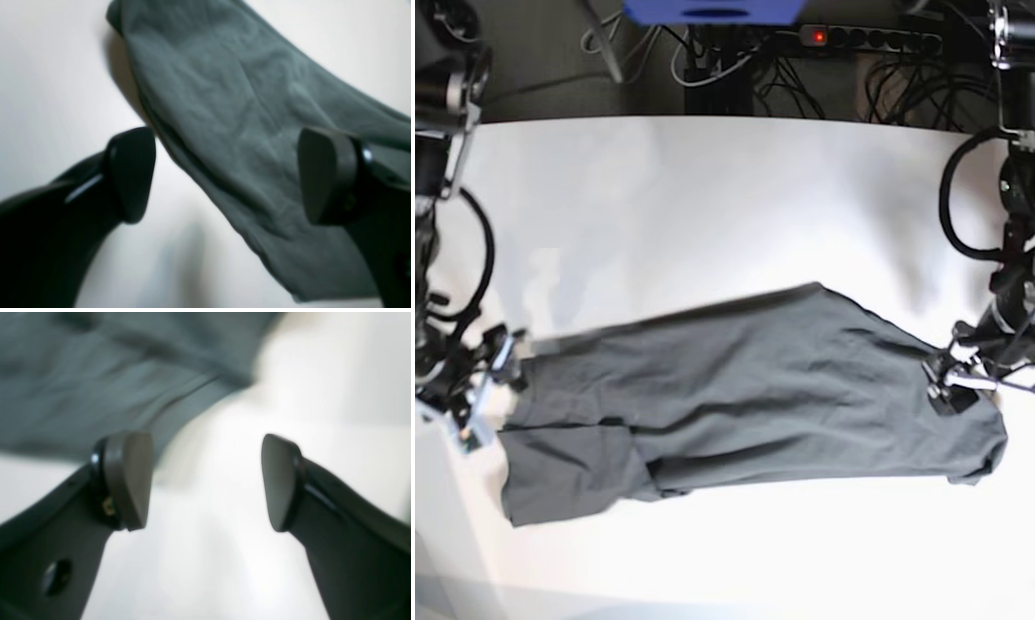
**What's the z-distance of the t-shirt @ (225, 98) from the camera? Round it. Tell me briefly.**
Estimated at 19 centimetres.

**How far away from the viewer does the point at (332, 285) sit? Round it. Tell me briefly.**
Its depth is about 22 centimetres.

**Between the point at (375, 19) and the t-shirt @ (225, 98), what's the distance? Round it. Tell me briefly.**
31 centimetres

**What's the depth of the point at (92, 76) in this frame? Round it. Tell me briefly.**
Depth: 19 centimetres.

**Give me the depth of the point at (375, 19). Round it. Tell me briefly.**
The point at (375, 19) sits about 32 centimetres away.

